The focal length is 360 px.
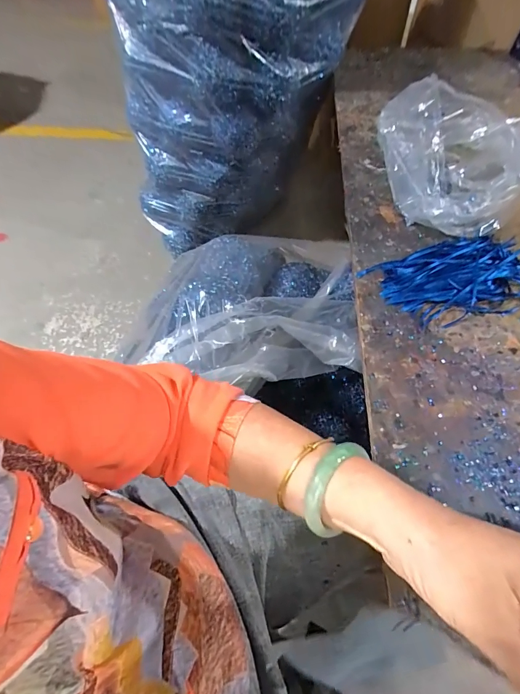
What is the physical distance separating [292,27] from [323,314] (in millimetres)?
592

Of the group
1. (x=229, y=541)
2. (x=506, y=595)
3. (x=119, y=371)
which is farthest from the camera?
(x=229, y=541)

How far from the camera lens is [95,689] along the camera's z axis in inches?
7.41

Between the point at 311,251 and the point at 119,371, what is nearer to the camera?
the point at 119,371

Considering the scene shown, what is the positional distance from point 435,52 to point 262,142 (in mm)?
483

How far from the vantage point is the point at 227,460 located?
0.924 feet

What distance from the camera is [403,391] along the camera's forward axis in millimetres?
490

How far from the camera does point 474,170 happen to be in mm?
671

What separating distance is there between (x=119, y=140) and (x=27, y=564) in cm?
207.6

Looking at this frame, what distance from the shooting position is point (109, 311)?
4.393 feet

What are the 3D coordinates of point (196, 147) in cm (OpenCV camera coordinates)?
(-18.3, -57.2, 103.4)

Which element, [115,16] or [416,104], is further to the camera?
[115,16]

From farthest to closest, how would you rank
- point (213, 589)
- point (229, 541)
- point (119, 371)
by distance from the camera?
point (229, 541) > point (213, 589) > point (119, 371)

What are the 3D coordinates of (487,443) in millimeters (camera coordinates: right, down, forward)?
(288, 122, 446)

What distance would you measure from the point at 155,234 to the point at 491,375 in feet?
3.998

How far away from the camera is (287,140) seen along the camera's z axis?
1109 mm

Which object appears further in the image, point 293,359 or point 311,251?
point 311,251

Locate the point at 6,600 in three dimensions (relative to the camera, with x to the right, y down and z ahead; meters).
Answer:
(-0.113, 0.114, 0.165)

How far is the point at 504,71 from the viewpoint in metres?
0.903

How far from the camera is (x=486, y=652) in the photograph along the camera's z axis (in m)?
0.161

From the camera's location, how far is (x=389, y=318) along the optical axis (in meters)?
0.556

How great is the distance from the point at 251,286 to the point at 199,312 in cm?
15.6

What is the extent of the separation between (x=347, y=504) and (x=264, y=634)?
0.270 metres
